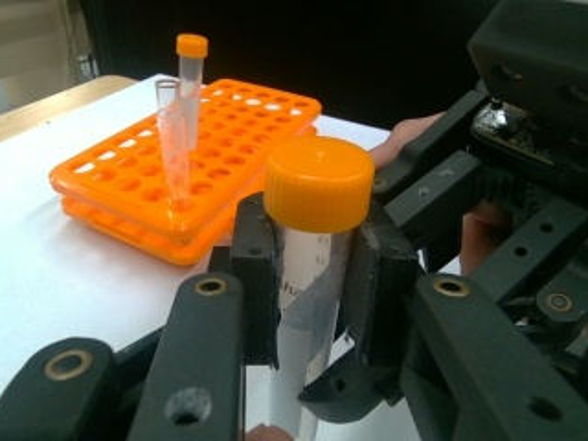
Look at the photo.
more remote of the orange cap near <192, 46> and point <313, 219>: The orange cap near <192, 46>.
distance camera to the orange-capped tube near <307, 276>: 90 millimetres.
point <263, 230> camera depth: 88 millimetres.
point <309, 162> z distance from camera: 84 millimetres.
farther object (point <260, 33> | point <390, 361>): Point <260, 33>.
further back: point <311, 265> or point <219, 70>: Point <219, 70>.
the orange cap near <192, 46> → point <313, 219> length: 231 millimetres.
